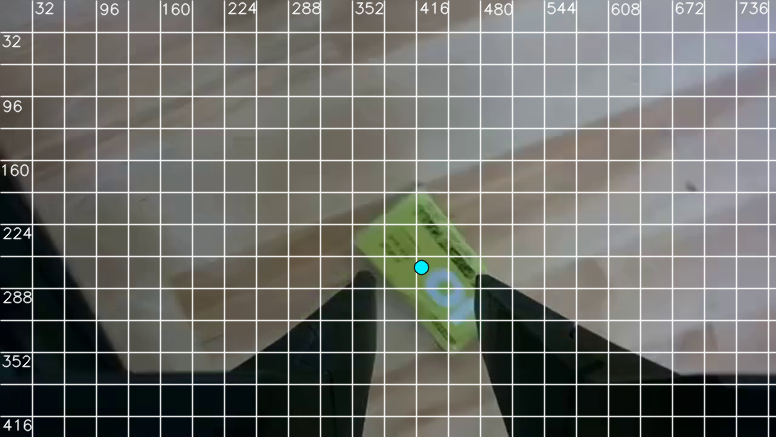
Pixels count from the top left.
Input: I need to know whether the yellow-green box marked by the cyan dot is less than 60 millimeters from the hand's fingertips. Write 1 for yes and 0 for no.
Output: 1
